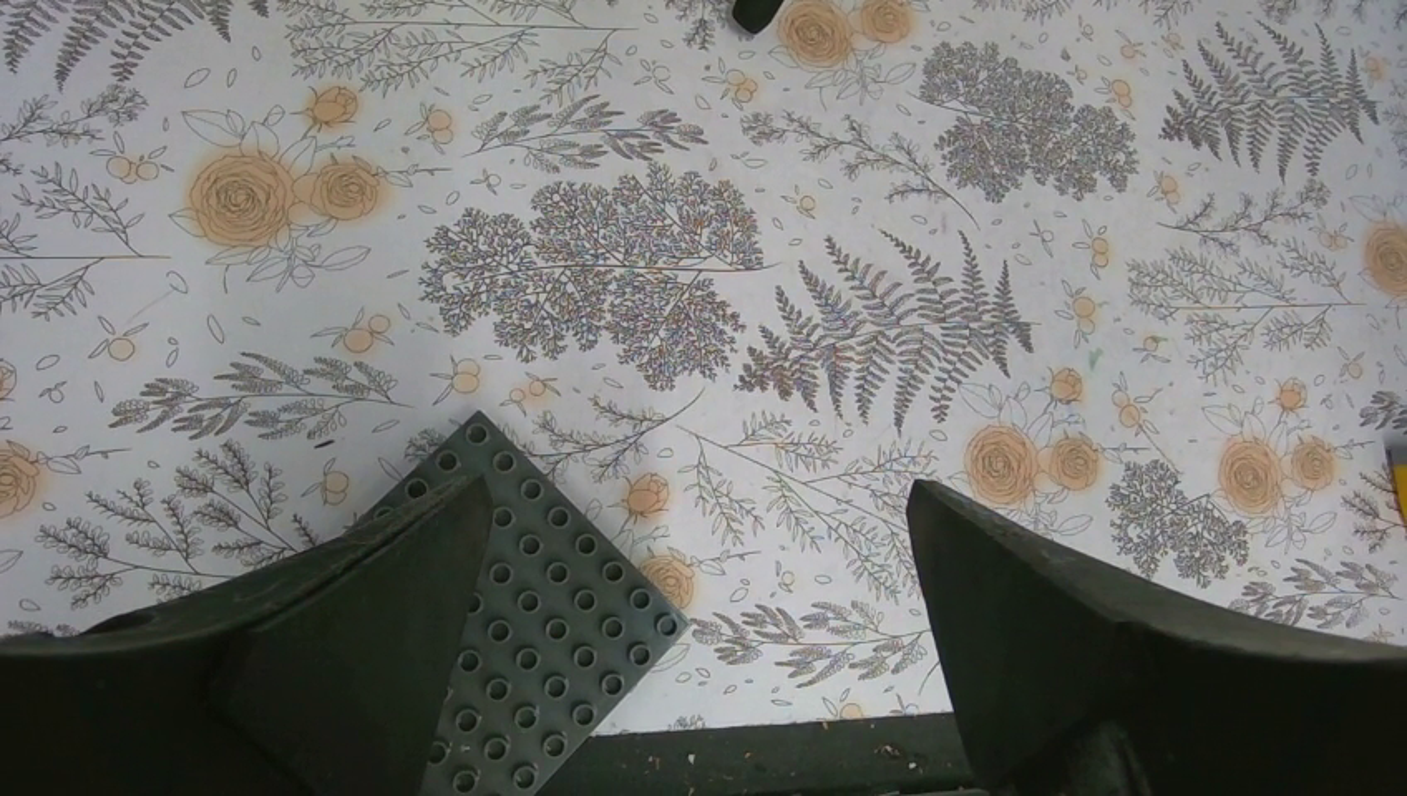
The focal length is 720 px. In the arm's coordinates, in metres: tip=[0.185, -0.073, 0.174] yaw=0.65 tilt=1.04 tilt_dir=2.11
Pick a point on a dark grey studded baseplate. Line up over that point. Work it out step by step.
Dark grey studded baseplate: at (573, 622)
Spot straight below the gripper: (629, 506)
Gap right in the image ≈ -0.023 m
Gap up in the image ≈ -0.048 m
Image right, in the arm's axes = (cos(yaw), sin(yaw)) = (cos(0.65), sin(0.65)) = (0.796, 0.605)
Image up, in the arm's axes = (-sin(yaw), cos(yaw)) = (-0.605, 0.796)
Move = gap right · image right + gap up · image up = -0.023 · (0.796, 0.605) + (-0.048) · (-0.605, 0.796) = (0.011, -0.052) m
Goal = tip + move = (0.185, -0.073) + (0.011, -0.052) = (0.196, -0.125) m
Distance to move = √(0.011² + (-0.052)²) = 0.053 m
Lined up already (within 0.02 m)? 0.053 ≥ 0.02, so no
